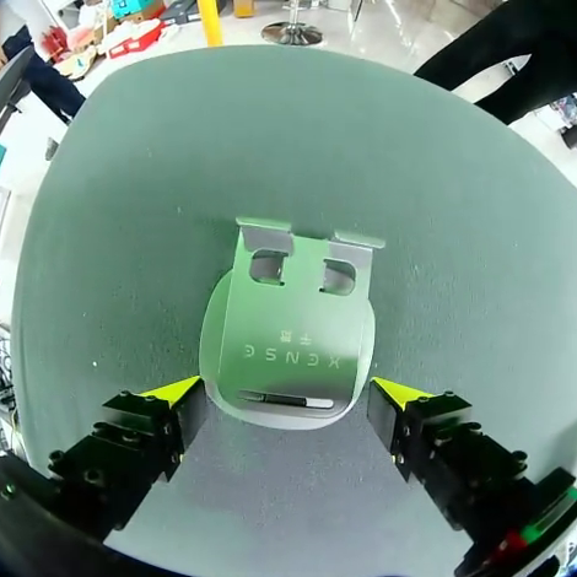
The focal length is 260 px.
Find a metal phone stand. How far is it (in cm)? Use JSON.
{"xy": [287, 332], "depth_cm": 10.4}
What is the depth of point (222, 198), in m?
0.125
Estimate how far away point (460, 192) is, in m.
0.134
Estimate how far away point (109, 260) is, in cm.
11.9
